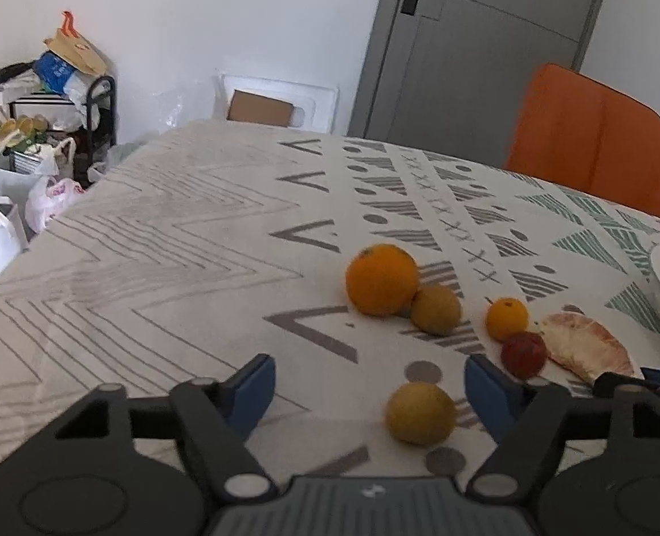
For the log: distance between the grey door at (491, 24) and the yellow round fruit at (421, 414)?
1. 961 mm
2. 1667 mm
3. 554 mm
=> 2
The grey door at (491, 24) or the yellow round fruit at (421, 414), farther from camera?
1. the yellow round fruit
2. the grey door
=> 2
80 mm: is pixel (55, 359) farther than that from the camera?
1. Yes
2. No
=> 1
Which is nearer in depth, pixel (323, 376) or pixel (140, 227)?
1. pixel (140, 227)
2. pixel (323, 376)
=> 2
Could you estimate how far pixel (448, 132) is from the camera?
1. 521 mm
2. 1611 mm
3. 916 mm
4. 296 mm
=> 2
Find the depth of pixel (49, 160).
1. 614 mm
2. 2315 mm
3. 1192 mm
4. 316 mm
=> 3
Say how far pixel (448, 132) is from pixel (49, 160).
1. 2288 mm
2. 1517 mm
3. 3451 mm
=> 2
